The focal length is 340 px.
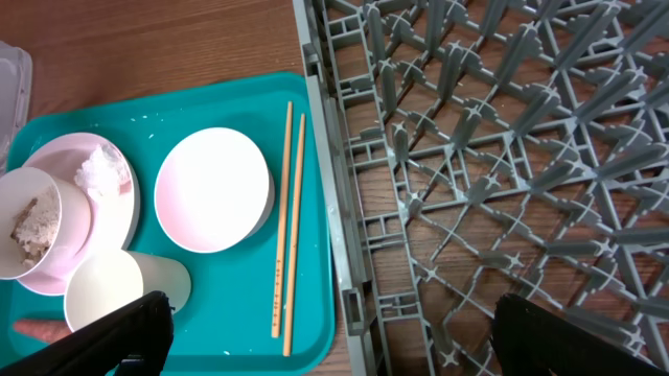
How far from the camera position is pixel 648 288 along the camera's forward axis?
26.3 cm

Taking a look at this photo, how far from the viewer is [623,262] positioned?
0.265m

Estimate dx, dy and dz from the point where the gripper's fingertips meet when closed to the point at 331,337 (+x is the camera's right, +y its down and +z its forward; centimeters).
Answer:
(0.1, 10.2, 21.1)

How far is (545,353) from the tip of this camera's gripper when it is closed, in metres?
0.052

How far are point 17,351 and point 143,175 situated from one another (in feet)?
0.807

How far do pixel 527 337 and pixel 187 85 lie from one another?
430 mm

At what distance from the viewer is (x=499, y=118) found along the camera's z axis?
1.007 ft

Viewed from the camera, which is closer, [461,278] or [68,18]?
[461,278]

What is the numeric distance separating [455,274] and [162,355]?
0.874 feet

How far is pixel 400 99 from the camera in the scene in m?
0.345

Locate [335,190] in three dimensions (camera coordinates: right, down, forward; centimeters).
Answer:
(0.3, 0.3, 23.9)

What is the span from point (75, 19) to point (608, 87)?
632mm

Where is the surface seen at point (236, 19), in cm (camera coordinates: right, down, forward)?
(-11.7, -20.6, 41.6)

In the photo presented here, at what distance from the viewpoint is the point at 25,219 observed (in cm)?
39.1

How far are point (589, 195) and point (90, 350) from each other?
0.338 m

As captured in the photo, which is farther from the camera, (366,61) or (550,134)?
(366,61)

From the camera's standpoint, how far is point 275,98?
1.246 feet

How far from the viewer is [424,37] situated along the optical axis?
0.352 metres

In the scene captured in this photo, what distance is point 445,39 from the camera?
1.132ft

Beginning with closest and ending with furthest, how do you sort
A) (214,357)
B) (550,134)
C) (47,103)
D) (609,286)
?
1. (609,286)
2. (550,134)
3. (214,357)
4. (47,103)

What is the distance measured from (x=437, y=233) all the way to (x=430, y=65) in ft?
0.560

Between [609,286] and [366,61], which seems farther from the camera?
[366,61]

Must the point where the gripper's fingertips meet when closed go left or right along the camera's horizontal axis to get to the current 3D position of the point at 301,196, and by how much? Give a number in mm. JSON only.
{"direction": "left", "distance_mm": 30}

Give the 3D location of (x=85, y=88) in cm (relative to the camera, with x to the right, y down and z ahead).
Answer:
(-32.7, -13.1, 44.7)

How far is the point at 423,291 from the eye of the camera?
0.999 feet

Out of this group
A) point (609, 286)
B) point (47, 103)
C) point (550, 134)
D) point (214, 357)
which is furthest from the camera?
point (47, 103)

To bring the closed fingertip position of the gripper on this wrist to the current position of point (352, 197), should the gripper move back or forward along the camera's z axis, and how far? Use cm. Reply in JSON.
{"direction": "forward", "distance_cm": 20.5}
